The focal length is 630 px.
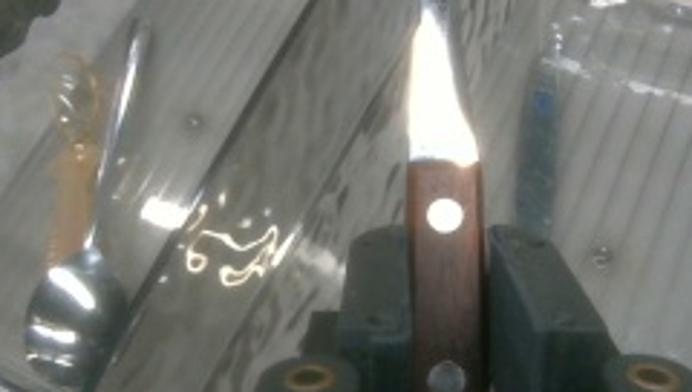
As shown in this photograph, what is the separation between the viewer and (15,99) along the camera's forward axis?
11.71 inches

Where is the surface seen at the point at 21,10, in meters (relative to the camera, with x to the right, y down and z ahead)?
(-0.142, -0.081, 0.290)

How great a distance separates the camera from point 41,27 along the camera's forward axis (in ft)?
0.985

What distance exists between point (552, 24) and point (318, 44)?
0.119 metres

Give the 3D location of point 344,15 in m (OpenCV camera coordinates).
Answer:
(0.000, -0.065, 0.231)

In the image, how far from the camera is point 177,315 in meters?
0.190

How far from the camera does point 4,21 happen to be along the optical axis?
28.4 cm

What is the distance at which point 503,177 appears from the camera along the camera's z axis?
0.822 feet

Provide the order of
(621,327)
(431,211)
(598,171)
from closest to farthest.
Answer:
1. (431,211)
2. (621,327)
3. (598,171)

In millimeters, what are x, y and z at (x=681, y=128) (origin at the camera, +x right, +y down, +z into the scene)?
(135, -27, 245)

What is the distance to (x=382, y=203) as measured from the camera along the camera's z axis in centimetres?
21.7

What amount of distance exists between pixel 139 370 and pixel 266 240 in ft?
0.212

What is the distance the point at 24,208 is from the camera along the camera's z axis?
297 millimetres

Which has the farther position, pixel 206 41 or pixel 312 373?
pixel 206 41

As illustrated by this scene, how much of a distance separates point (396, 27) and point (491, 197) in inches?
3.41

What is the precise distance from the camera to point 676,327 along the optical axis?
0.209 metres

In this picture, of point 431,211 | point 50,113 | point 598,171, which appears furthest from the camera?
point 50,113

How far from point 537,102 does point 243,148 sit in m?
0.133

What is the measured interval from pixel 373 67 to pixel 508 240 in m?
0.188

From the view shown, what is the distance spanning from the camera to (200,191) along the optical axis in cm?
18.6

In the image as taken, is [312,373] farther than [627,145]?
No

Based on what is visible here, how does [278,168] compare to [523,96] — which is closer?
[278,168]

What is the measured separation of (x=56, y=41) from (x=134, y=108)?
4.6 centimetres
